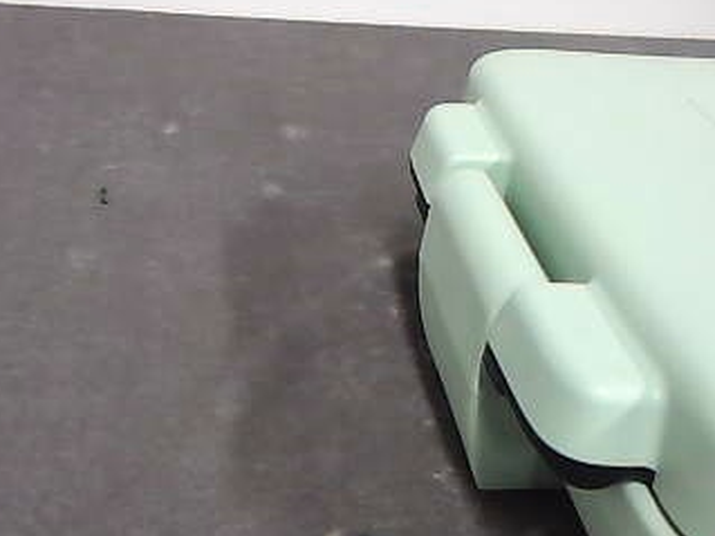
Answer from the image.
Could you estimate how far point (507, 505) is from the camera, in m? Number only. 0.304
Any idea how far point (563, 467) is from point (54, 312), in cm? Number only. 21.0
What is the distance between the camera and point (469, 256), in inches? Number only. 11.6
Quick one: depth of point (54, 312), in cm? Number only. 36.9
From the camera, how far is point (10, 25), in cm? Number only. 63.6
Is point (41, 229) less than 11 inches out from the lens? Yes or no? no
